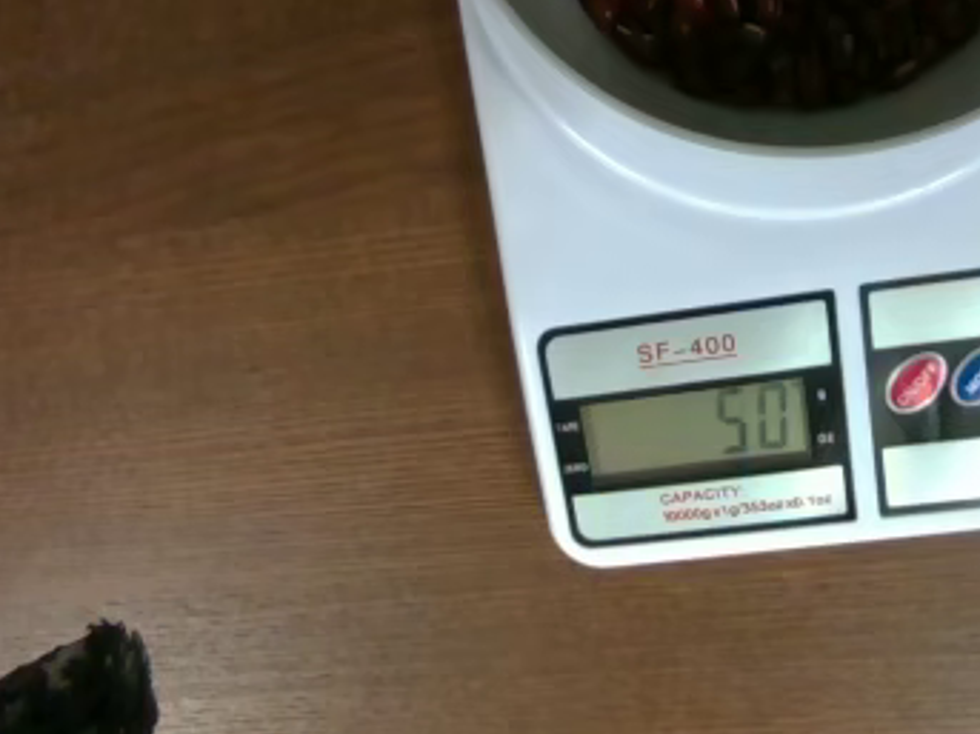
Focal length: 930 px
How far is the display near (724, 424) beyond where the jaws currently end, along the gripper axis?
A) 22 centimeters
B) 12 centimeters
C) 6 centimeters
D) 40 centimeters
B) 12 centimeters
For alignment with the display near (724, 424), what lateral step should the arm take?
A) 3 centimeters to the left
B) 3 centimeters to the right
B) 3 centimeters to the right
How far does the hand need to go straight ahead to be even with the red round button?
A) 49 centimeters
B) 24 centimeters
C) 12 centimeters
C) 12 centimeters
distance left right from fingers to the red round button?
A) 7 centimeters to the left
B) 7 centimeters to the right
B) 7 centimeters to the right
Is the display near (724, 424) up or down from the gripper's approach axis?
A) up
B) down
B) down
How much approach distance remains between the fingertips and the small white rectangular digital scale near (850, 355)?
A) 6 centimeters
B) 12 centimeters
B) 12 centimeters
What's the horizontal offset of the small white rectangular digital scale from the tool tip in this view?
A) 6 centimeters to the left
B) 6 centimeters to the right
B) 6 centimeters to the right
